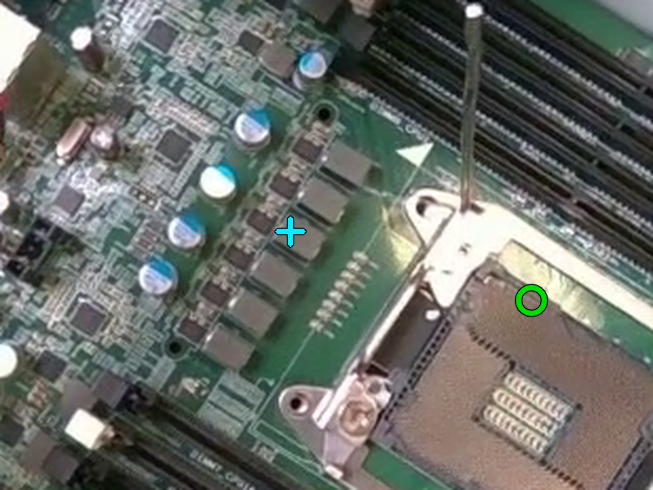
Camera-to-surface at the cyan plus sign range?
199 mm
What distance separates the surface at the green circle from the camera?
210 mm
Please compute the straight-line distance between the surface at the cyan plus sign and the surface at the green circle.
61 mm
